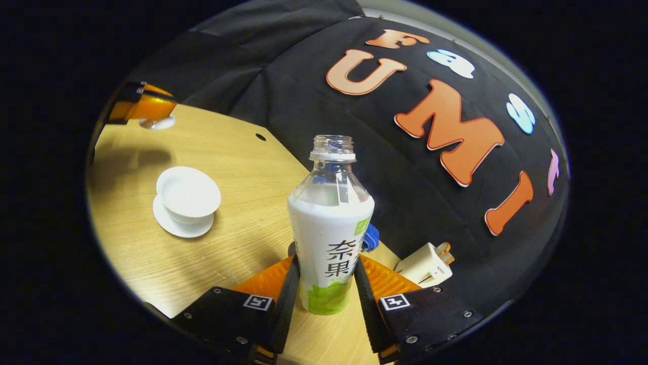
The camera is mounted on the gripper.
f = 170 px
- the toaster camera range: 12 inches.
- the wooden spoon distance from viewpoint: Wooden spoon not visible.
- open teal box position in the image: Not in view.
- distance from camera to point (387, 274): 4 inches.
